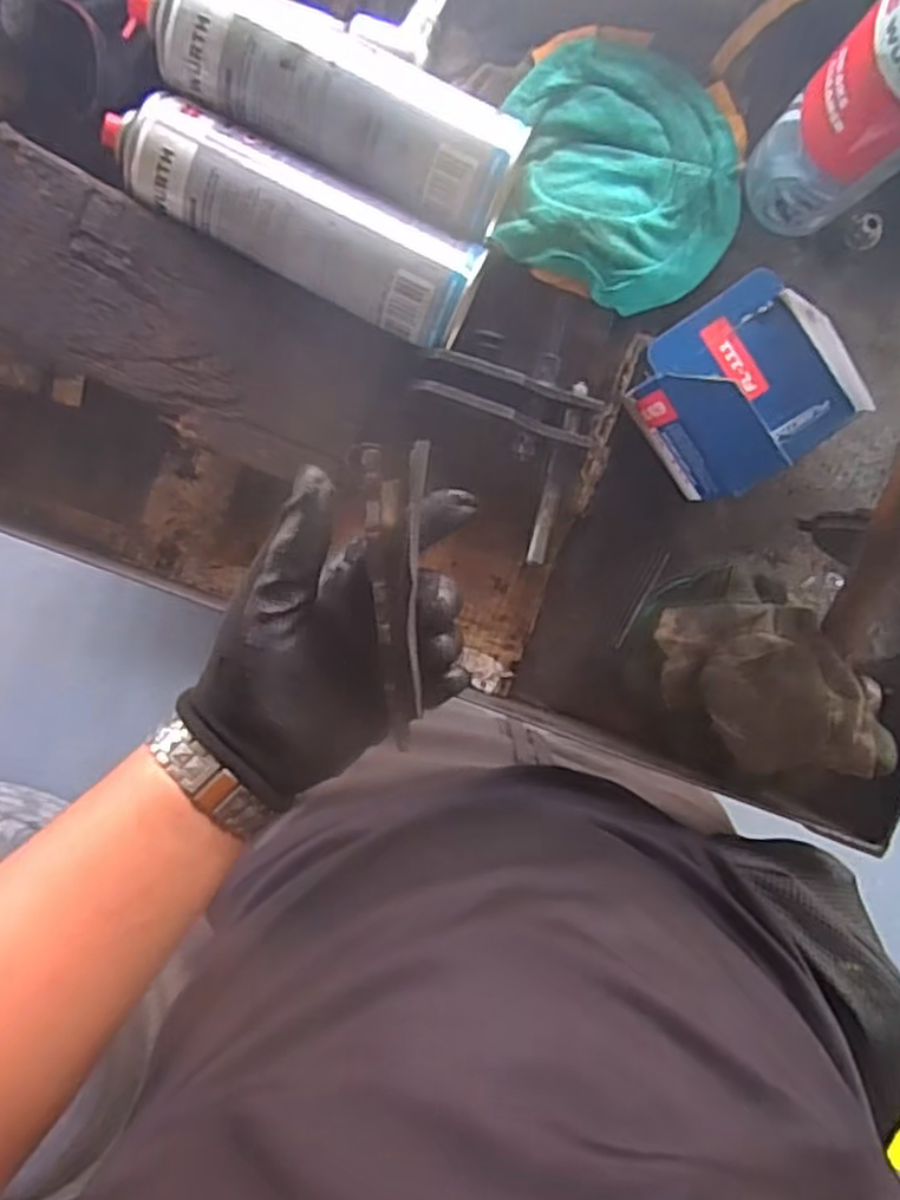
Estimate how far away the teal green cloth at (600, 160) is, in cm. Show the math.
Edges: (621, 43), (621, 316)
Physical size ≈ 16.1 cm
Size in the image = 316 - 43 = 273 px
Focal length ≈ 800 px
Depth = focal length * physical size / size in the image = 800 * 16.1 / 273 = 47.2 cm
